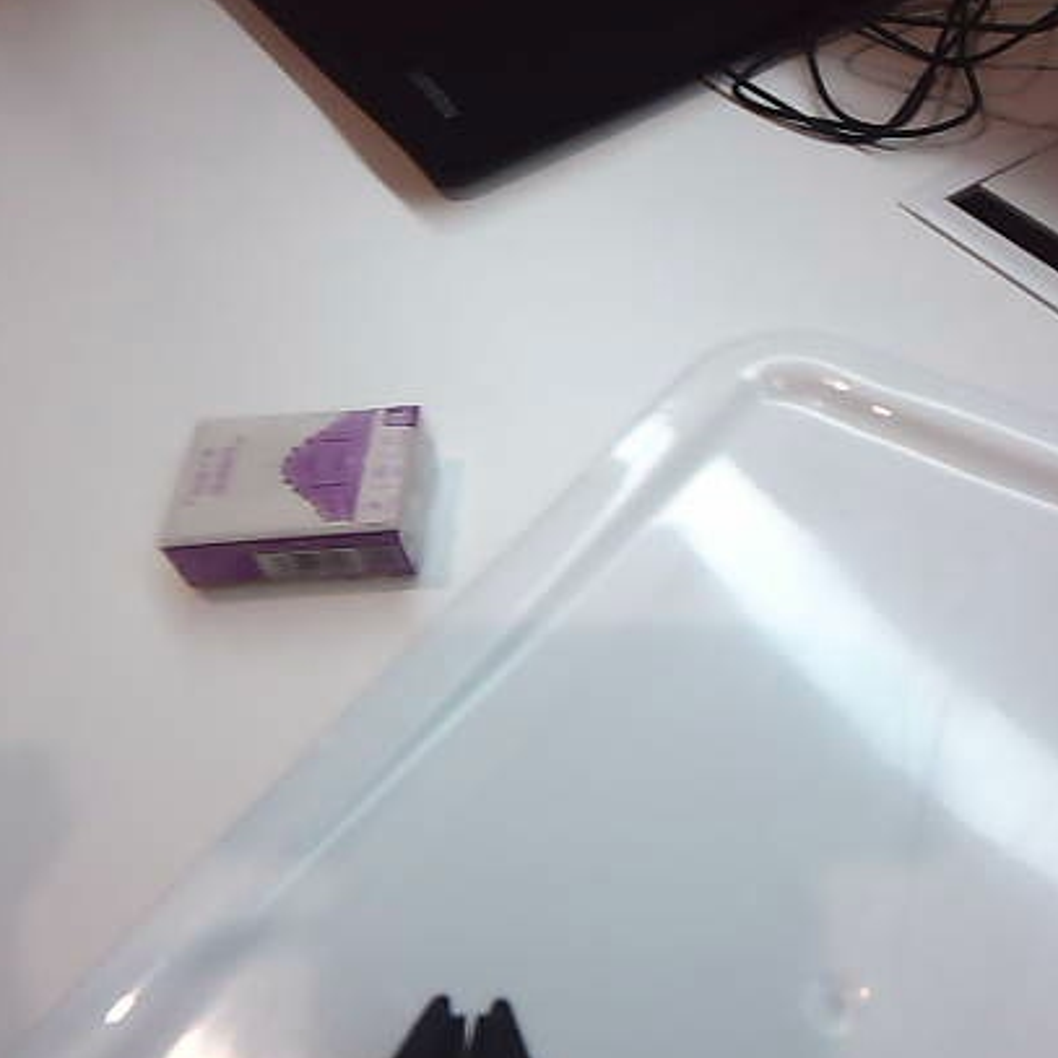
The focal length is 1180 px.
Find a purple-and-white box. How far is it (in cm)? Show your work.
Position in the image: (284, 495)
Edges: (172, 504), (429, 489)
Apparent size = sqrt((429 - 172)^2 + (504 - 489)^2) = 257 px
Actual size ≈ 7.8 cm
Depth = focal length * actual size / apparent size = 1180 * 7.8 / 257 = 35.8 cm
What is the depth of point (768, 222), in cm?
45.5
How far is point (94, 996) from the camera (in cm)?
29.0
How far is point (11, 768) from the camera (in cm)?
34.3
